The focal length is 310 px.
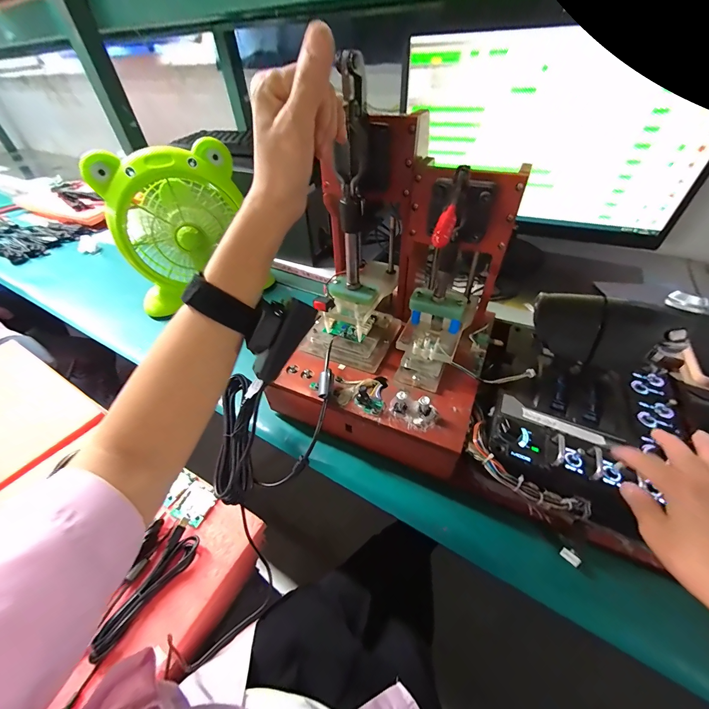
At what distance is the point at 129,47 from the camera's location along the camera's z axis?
3.181 ft

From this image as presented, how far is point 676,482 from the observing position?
0.721 ft

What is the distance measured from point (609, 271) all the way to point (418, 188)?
23.46 inches

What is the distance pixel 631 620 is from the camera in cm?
26.1

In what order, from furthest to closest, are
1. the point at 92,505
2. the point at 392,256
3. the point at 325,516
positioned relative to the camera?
1. the point at 325,516
2. the point at 392,256
3. the point at 92,505

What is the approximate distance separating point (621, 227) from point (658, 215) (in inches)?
1.92

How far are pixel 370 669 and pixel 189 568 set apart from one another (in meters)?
0.29

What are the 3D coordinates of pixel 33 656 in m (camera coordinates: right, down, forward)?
(-0.159, 0.150, 0.152)

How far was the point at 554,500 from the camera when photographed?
0.957 feet

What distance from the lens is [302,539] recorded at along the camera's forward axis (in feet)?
3.21

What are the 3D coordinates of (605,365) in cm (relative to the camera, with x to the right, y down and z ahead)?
(28.2, 1.3, 34.5)

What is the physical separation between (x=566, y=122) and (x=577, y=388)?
465mm

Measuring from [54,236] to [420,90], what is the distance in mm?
1054

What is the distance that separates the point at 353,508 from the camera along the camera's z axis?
3.390ft

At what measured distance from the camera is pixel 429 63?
1.680 ft

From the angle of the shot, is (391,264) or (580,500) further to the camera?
(391,264)

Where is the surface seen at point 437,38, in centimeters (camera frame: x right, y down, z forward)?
(13.2, -50.1, 48.6)

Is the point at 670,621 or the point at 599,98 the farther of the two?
the point at 599,98

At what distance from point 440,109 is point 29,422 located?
1.05m

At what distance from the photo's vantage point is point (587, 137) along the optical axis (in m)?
0.51

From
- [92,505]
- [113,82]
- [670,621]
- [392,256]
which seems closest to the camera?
[92,505]

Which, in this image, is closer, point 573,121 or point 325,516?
point 573,121

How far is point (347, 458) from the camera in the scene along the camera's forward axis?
39.1cm
